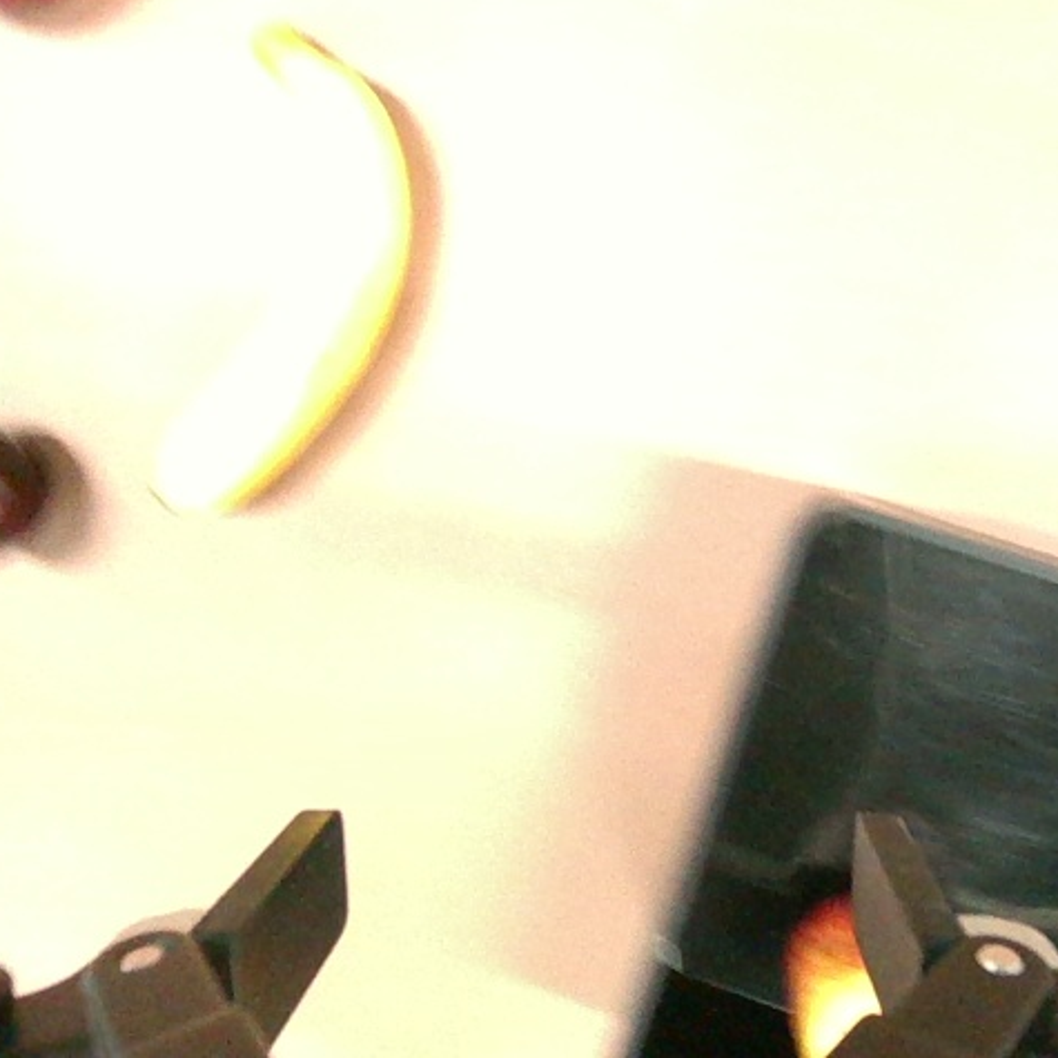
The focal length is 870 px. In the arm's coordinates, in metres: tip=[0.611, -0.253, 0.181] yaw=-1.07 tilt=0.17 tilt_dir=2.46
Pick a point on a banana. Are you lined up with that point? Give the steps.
Banana: pixel (292, 373)
Spot straight below the gripper: (701, 616)
Gap right in the image ≈ -0.157 m
Gap up in the image ≈ 0.100 m
Image right, in the arm's axes = (cos(yaw), sin(yaw)) = (cos(-1.07), sin(-1.07)) = (0.480, -0.877)
Image up, in the arm's axes = (-sin(yaw), cos(yaw)) = (0.877, 0.480)
Move = gap right × image right + gap up × image up = -0.157 × (0.480, -0.877) + 0.100 × (0.877, 0.480) = (0.012, 0.186) m
New position = tip + move = (0.611, -0.253) + (0.012, 0.186) = (0.623, -0.067) m
Distance to move = √(0.012² + 0.186²) = 0.186 m
Lined up (within 0.02 m)? 0.186 ≥ 0.02, so no
